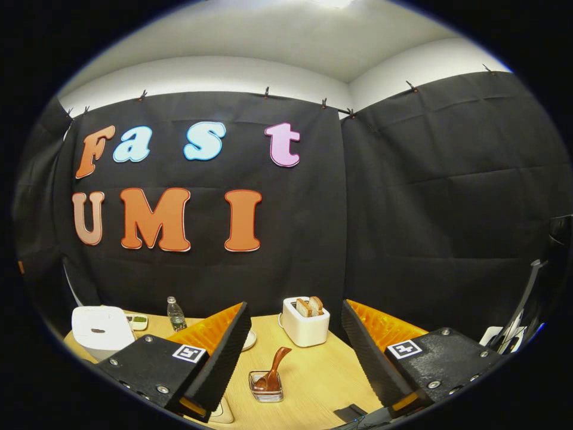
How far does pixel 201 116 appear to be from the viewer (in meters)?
0.771

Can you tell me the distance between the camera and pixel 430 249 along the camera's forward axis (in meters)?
0.584

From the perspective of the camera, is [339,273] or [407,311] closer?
[407,311]

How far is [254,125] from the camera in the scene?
0.864 metres

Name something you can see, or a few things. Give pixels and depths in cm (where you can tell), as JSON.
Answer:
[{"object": "white rice cooker", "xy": [101, 327]}, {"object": "light wooden table", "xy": [314, 373]}, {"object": "wooden spoon", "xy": [274, 363], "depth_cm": 31.3}, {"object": "chopstick holder", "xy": [265, 384]}, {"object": "water bottle", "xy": [175, 315]}, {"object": "white toaster", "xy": [305, 322], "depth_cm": 50.5}]

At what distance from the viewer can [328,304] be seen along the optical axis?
93.5 cm

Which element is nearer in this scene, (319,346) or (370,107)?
(319,346)

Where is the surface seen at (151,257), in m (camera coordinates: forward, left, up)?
(0.682, 0.606, -0.207)

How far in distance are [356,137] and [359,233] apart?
2.091ft

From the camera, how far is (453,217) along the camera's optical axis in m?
0.514

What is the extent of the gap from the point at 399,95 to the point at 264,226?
1070mm

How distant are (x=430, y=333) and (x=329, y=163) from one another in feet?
3.363

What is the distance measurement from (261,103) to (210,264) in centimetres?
96.4

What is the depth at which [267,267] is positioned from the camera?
0.856 m

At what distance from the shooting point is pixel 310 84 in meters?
1.396

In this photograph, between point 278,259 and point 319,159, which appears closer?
point 278,259

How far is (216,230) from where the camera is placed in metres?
0.790

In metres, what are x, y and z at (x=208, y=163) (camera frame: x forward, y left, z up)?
(0.783, 0.353, 0.264)
